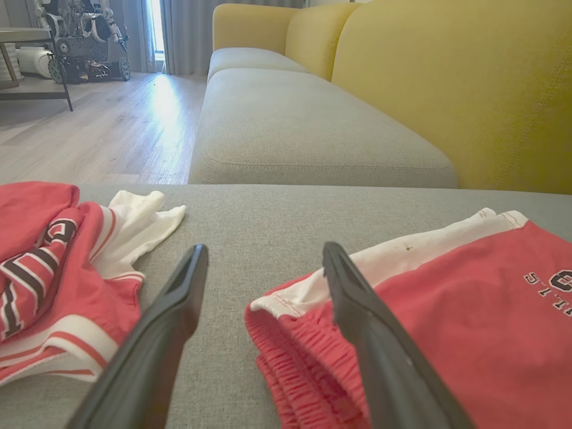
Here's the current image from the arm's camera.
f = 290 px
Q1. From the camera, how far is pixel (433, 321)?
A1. Approx. 6.9 inches.

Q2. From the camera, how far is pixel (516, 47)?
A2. Approx. 22.5 inches.

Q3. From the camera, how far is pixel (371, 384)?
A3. Approx. 2.7 inches.

